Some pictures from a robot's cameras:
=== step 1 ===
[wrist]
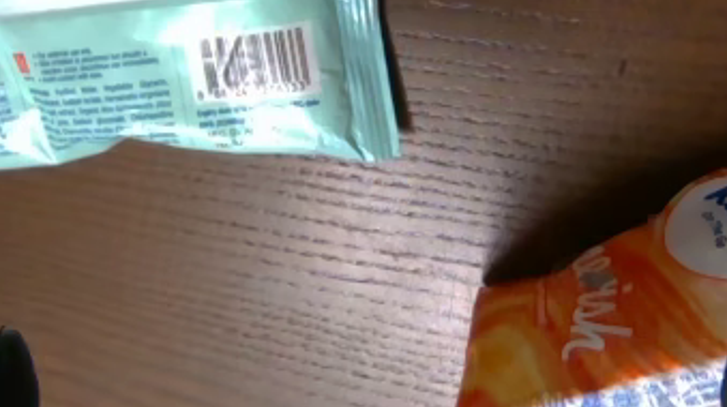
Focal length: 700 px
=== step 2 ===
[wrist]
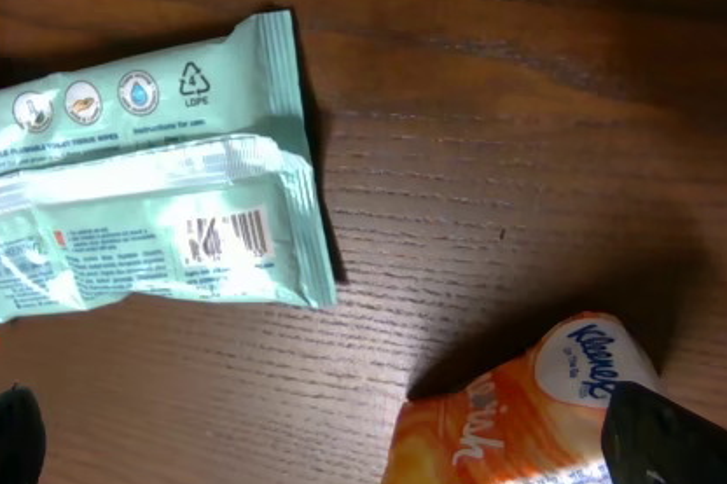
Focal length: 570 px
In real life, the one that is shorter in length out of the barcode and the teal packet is the barcode.
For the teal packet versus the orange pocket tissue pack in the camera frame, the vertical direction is up.
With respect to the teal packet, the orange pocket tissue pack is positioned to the right in the frame.
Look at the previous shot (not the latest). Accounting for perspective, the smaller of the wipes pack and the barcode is the barcode.
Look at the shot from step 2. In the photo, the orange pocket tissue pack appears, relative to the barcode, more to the right.
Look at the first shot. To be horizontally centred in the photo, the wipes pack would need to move right.
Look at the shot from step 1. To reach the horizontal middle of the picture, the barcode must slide right.
